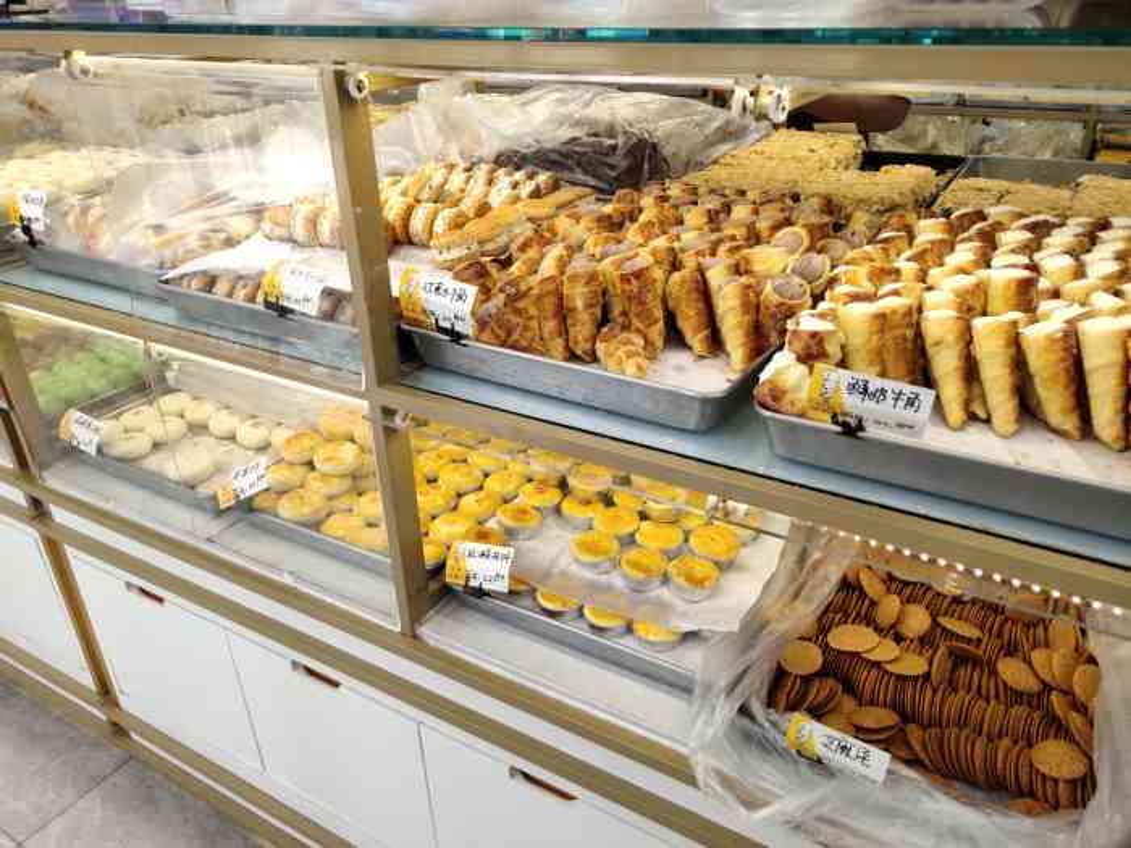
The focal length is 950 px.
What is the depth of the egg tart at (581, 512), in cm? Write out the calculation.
Endpoints: (559, 504), (593, 521)
Physical size: about 5.8 cm
Size in the image = sqrt((593 - 559)^2 + (521 - 504)^2) = 38 px
Depth = focal length * physical size / size in the image = 950 * 5.8 / 38 = 145.0 cm
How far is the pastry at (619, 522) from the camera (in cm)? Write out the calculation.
Endpoints: (596, 511), (636, 531)
Physical size: about 6.6 cm
Size in the image = sqrt((636 - 596)^2 + (531 - 511)^2) = 45 px
Depth = focal length * physical size / size in the image = 950 * 6.6 / 45 = 139.3 cm
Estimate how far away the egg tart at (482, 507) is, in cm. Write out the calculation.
Endpoints: (459, 499), (494, 514)
Physical size: about 5.7 cm
Size in the image = sqrt((494 - 459)^2 + (514 - 499)^2) = 38 px
Depth = focal length * physical size / size in the image = 950 * 5.7 / 38 = 142.5 cm
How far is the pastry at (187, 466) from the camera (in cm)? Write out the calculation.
Endpoints: (164, 465), (217, 465)
Physical size: about 9.3 cm
Size in the image = 217 - 164 = 53 px
Depth = focal length * physical size / size in the image = 950 * 9.3 / 53 = 166.7 cm
